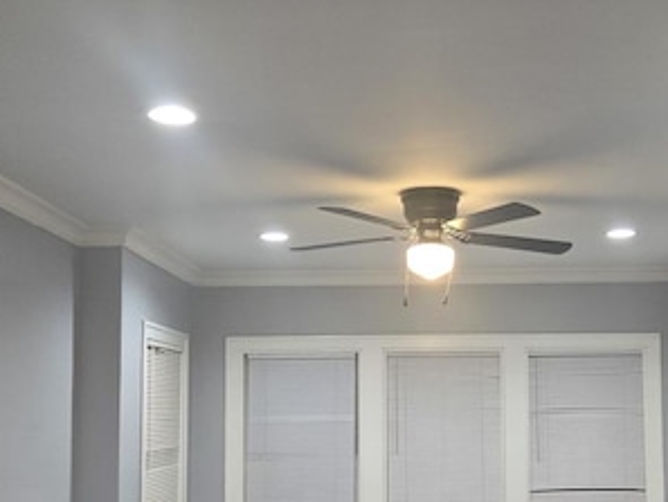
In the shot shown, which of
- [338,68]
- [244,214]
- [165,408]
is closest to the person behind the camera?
[338,68]

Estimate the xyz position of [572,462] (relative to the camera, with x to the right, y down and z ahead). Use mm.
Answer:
(1693, 1496, 5410)

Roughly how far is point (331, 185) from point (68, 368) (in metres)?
1.75

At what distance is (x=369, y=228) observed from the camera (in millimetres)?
4433

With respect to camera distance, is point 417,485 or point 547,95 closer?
point 547,95

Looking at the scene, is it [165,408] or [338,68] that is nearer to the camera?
[338,68]

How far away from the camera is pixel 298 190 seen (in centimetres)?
360

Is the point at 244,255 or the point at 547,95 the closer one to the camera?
the point at 547,95

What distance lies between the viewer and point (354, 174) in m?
3.34

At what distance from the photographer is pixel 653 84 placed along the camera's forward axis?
2363 mm

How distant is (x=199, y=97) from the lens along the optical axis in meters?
2.58

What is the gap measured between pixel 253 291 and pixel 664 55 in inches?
156

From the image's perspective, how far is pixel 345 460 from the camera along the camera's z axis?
18.3 ft

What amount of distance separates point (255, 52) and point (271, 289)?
142 inches

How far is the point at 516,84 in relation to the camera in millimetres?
2399

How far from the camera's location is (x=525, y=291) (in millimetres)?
5619

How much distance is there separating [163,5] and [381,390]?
3968 mm

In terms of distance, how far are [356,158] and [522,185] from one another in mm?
794

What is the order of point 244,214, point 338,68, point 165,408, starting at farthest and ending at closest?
1. point 165,408
2. point 244,214
3. point 338,68

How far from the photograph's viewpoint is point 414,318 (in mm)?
5659

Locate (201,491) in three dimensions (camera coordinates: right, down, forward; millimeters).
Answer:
(-926, 1694, 5566)

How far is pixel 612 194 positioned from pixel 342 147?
1.36 metres

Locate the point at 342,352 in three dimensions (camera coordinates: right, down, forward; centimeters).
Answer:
(7, 73, 568)
